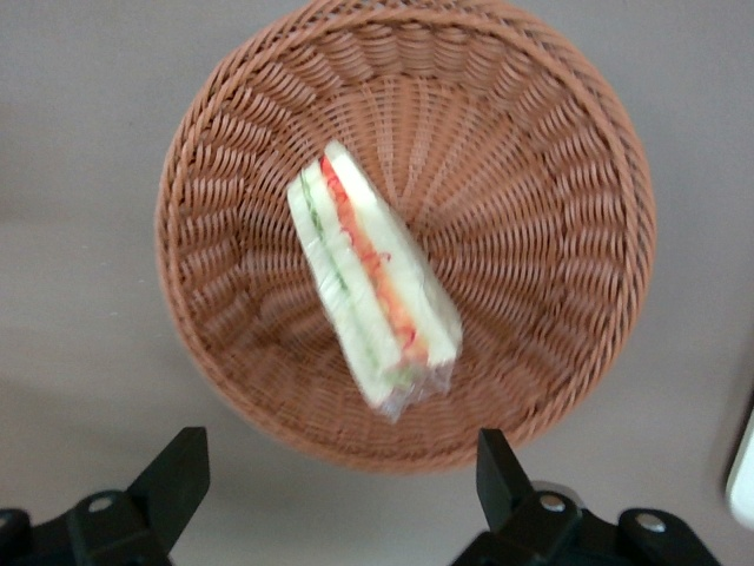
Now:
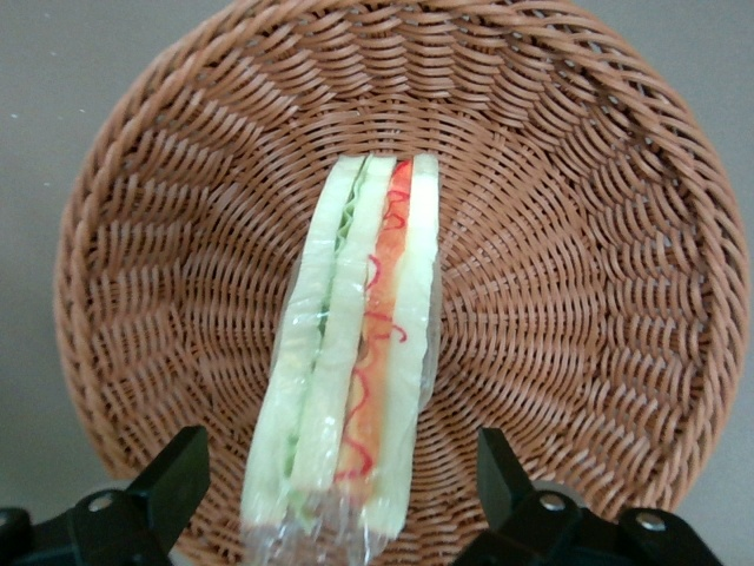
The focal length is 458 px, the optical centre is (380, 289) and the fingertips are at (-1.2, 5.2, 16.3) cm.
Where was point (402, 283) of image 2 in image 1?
[367, 228]
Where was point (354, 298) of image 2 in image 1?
[350, 258]
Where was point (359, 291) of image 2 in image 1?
[350, 251]
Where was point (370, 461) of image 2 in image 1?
[412, 330]
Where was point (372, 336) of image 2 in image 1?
[372, 269]
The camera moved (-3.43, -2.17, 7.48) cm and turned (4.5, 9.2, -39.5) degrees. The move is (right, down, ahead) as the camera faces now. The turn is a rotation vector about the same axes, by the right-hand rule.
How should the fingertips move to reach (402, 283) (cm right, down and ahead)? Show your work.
Same point in image 1: (367, 228)
Lens distortion: small
Without the rotation = (367, 228) rotated by (-4.5, -9.2, 39.5) degrees = (329, 242)
Parallax in x = 329 - 402 = -73 px
Pixels from centre = 329 - 380 = -51 px
Depth = (focal length * move right - pixels from centre * move ahead) / parallax = (458 * (-3.43) - (-51) * 7.48) / (-73) = (-1570.94 - (-381.48)) / (-73) = -1189.46 / (-73) = 16.3 cm
Right of the camera = (x - centre x) * depth / focal length = (402 - 380) * 16.3 / 458 = 0.8 cm
Down from the camera = (y - centre y) * depth / focal length = (283 - 289) * 16.3 / 458 = -0.2 cm
Offset = (right, down, depth) - fingertips = (0.8, -0.2, 16.3) - (-1.2, 5.2, 16.3) = (2.0, -5.4, 0.0) cm
Between the fingers? no
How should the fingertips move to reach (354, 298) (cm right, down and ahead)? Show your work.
Same point in image 1: (350, 258)
Lens distortion: small
Without the rotation = (350, 258) rotated by (-4.5, -9.2, 39.5) degrees = (296, 254)
Parallax in x = 296 - 354 = -58 px
Pixels from centre = 296 - 380 = -84 px
Depth = (focal length * move right - pixels from centre * move ahead) / parallax = (458 * (-3.43) - (-84) * 7.48) / (-58) = (-1570.94 - (-628.32)) / (-58) = -942.62 / (-58) = 16.3 cm
Right of the camera = (x - centre x) * depth / focal length = (354 - 380) * 16.3 / 458 = -0.9 cm
Down from the camera = (y - centre y) * depth / focal length = (298 - 289) * 16.3 / 458 = 0.3 cm
Offset = (right, down, depth) - fingertips = (-0.9, 0.3, 16.3) - (-1.2, 5.2, 16.3) = (0.3, -4.9, 0.0) cm
Between the fingers? no
